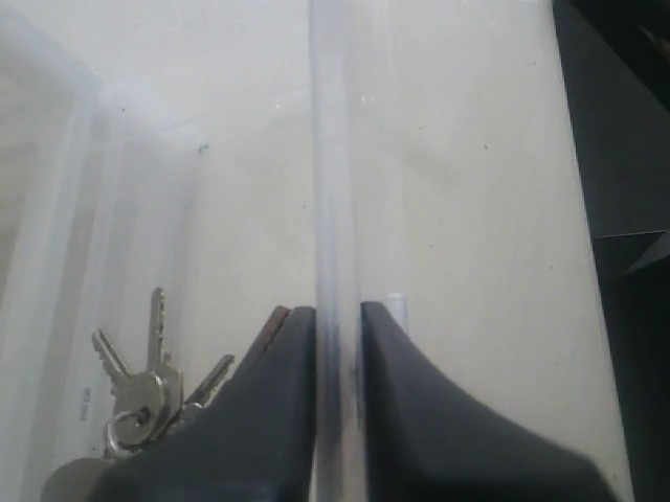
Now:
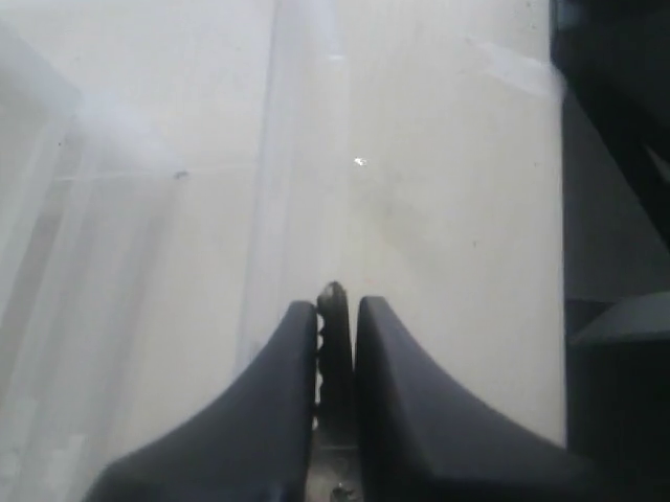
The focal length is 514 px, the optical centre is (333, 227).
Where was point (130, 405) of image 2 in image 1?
[185, 362]
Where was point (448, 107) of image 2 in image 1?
[433, 40]
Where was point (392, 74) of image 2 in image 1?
[376, 24]
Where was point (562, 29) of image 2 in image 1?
out of view
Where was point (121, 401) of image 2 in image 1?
[177, 360]
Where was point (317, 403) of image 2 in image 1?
moved
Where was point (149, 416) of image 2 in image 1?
[204, 368]
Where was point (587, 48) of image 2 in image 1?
out of view
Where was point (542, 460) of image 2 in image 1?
on the gripper
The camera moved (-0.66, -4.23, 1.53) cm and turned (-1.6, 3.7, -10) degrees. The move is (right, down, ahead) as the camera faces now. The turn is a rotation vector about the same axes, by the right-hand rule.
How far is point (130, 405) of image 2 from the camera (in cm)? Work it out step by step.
Match in image 1: (185, 362)
Lens distortion: small
With the camera's turn undone = (185, 362) rotated by (1.6, -3.7, 10) degrees = (129, 319)
Disparity in y = 319 - 405 = -86 px
Pixels from centre = 319 - 227 = 92 px
Depth = (focal length · move down - pixels from centre · move ahead) / disparity = (514 · (-4.23) - 92 · 1.53) / (-86) = (-2174.22 - 140.76) / (-86) = -2314.98 / (-86) = 26.9 cm
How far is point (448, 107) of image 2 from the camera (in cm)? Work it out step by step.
Match in image 1: (433, 40)
Lens distortion: small
With the camera's turn undone = (433, 40) rotated by (1.6, -3.7, 10) degrees = (432, 43)
Disparity in y = 43 - 107 = -64 px
Pixels from centre = 43 - 227 = -184 px
Depth = (focal length · move down - pixels from centre · move ahead) / disparity = (514 · (-4.23) - (-184) · 1.53) / (-64) = (-2174.22 - (-281.52)) / (-64) = -1892.7 / (-64) = 29.6 cm
